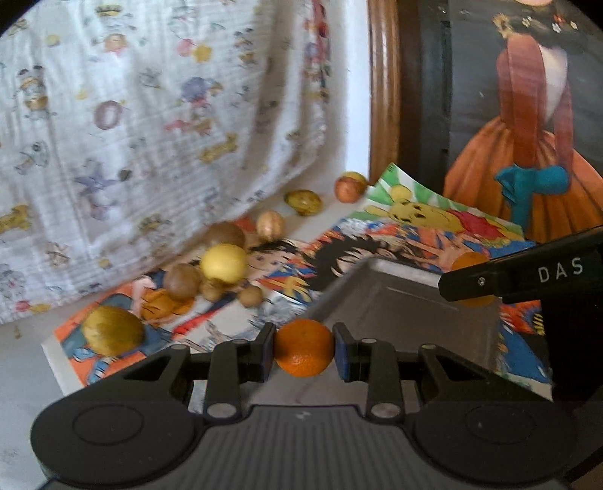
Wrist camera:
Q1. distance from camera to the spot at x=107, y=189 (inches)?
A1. Maybe 10.2 inches.

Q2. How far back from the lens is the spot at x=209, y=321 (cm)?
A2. Around 29.9 centimeters.

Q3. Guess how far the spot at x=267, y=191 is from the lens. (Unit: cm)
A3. The camera is 49.1 centimeters from the spot at x=267, y=191.

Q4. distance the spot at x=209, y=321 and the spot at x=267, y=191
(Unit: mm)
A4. About 276 millimeters.

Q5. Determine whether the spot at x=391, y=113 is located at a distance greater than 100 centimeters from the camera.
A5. no

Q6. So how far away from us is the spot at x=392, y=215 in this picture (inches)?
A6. It's roughly 22.8 inches from the lens.

